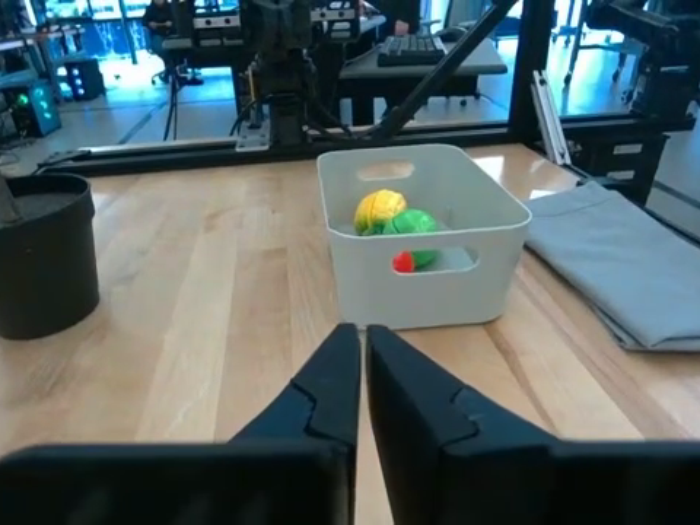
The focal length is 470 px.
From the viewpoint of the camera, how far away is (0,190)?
32.6 cm

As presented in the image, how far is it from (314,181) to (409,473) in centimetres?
57.4

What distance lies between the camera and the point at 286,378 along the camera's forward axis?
0.306 meters

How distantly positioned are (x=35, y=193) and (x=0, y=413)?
0.622 feet

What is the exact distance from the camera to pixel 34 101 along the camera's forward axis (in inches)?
142.89

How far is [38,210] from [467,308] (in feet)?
1.101

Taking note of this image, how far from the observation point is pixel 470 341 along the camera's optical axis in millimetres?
331

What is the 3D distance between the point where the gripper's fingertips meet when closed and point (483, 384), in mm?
209

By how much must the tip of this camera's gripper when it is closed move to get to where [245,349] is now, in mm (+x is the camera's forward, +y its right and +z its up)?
(222, -78, -42)

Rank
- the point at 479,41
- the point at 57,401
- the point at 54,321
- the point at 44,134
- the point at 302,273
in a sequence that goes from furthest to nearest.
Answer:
the point at 44,134 > the point at 479,41 > the point at 302,273 > the point at 54,321 > the point at 57,401

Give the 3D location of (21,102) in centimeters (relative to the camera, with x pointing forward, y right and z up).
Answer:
(358.2, -262.0, 127.3)

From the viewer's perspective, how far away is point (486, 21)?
665 millimetres

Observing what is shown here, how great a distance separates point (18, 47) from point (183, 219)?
446.7 centimetres

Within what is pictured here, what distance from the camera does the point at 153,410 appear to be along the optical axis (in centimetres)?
28.3

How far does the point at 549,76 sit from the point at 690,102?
24.8 cm

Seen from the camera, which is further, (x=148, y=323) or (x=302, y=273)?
(x=302, y=273)

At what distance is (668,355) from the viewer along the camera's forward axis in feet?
1.037

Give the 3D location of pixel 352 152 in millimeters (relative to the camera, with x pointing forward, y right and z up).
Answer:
(451, 1, 104)

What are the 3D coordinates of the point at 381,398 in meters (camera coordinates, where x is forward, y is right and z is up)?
(0.088, 0.006, -0.025)

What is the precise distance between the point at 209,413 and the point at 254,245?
0.220 metres

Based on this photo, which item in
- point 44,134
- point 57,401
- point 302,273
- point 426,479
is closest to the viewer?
point 426,479

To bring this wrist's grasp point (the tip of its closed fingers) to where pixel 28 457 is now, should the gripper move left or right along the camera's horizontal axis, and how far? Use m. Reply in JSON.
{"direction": "left", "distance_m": 0.028}

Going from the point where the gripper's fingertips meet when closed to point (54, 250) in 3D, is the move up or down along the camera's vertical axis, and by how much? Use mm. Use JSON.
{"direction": "up", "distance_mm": 29}

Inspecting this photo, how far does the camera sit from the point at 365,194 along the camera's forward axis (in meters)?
0.465

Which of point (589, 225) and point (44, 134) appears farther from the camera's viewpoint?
point (44, 134)

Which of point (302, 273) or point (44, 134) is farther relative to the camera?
point (44, 134)

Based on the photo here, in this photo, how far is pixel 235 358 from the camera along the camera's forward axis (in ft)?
1.063
